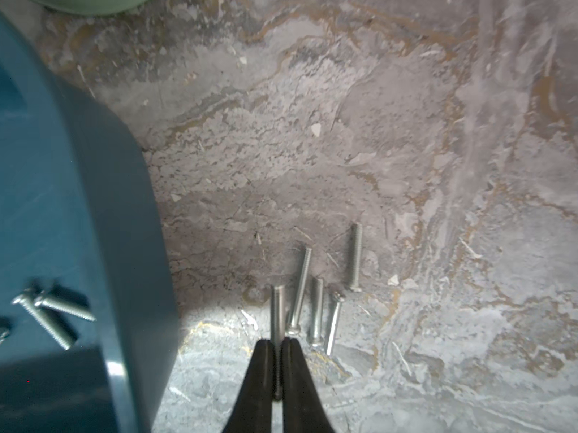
Which object lies further away from the lens, the spot at column 50, row 246 or the spot at column 388, row 392? Answer in a sentence. The more distant is the spot at column 388, row 392.
Give the 3D distance separating the spot at column 441, row 294 and the spot at column 45, row 259. No need to be exact. Tell me briefly. Looks like 207 millimeters.
What's the depth of the spot at column 18, row 111 in this frame? No need to be exact. Tell me briefly. Roughly 105 millimeters from the viewpoint.
